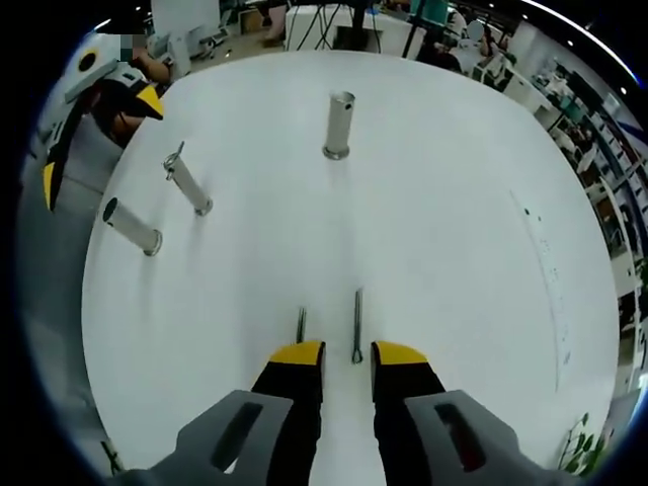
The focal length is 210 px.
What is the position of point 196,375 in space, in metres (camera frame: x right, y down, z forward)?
(-0.102, 0.093, 0.110)

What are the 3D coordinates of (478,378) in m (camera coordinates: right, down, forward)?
(0.119, 0.110, 0.126)

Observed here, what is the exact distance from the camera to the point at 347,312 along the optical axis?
14.1 cm

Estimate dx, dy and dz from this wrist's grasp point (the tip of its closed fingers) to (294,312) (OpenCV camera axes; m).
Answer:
(-0.033, -0.018, 0.012)

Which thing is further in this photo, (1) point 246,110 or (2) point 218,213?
(1) point 246,110

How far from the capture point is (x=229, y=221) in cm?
15.8

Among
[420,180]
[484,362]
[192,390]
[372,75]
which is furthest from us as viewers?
[372,75]

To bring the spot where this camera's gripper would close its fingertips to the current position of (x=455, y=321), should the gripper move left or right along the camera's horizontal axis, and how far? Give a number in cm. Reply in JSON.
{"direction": "right", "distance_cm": 8.9}

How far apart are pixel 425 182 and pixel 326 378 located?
19.1 cm

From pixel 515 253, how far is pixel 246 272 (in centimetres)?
26.4

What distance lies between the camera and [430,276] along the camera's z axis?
0.16 metres

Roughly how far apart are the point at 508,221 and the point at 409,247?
0.491 feet

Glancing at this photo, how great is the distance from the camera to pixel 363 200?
17.6 cm

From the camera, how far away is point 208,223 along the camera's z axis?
155 mm

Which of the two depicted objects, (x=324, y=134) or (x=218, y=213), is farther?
(x=324, y=134)

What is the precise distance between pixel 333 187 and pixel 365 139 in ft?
0.26

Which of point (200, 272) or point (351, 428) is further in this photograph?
point (200, 272)

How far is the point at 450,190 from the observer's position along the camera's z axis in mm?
193

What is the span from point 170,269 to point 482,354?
0.27 meters

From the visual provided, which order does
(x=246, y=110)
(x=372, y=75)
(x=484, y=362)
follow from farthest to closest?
(x=372, y=75) > (x=246, y=110) > (x=484, y=362)

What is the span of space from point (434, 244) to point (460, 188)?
84 mm

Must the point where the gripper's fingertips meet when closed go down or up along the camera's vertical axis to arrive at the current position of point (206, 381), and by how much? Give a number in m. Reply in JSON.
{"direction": "down", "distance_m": 0.034}

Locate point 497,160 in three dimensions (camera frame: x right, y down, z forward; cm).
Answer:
(24.1, -13.1, 23.5)

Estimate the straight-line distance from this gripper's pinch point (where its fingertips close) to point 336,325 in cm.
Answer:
1.6

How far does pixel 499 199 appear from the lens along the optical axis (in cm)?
20.2

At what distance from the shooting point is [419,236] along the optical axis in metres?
0.17

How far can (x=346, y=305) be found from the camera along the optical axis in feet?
0.47
